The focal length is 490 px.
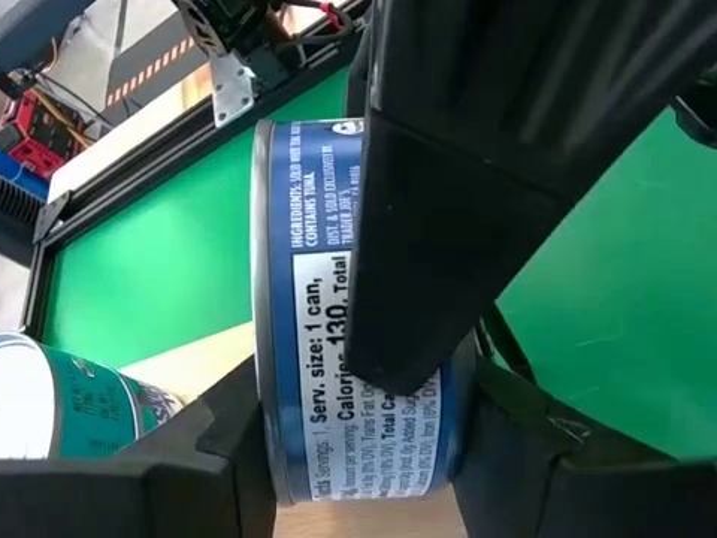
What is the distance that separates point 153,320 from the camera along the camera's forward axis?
1.410 ft

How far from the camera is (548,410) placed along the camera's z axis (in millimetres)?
73

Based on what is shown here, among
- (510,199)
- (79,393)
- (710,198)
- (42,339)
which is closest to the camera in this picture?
(510,199)

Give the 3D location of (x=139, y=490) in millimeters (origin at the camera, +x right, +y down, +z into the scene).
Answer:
(-16, 16, 34)

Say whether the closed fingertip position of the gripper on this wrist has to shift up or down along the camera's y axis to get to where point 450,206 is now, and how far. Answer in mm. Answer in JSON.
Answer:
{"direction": "up", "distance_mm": 28}

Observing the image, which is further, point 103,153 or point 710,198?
point 103,153

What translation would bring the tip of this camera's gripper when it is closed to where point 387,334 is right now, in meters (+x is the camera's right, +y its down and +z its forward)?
(0.004, -0.011, -0.042)

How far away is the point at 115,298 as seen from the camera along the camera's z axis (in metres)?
0.469

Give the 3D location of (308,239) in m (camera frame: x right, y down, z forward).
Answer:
(-0.008, -0.004, 0.073)

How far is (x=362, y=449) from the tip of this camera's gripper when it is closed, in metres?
0.032

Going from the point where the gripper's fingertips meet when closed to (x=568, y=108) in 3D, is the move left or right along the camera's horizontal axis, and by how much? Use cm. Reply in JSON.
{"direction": "right", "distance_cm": 2.4}

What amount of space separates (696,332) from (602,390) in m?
0.052

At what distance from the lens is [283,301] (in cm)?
7.3

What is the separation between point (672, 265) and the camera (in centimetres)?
27.0

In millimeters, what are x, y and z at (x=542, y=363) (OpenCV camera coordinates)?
(101, 52, 275)

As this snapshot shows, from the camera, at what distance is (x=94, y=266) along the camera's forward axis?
512mm

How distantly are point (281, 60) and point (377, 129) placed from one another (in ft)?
1.481

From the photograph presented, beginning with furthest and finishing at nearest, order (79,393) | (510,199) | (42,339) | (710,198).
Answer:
(42,339) → (710,198) → (79,393) → (510,199)

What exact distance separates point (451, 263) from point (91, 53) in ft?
11.468

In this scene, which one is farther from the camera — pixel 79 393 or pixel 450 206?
pixel 79 393

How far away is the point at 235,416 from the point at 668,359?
25.2cm

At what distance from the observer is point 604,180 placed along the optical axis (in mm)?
307

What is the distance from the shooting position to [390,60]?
2.17 inches

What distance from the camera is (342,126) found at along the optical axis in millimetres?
84

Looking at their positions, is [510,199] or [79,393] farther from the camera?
[79,393]

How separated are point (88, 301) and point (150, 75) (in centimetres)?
201.7

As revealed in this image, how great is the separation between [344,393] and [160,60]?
2490 mm
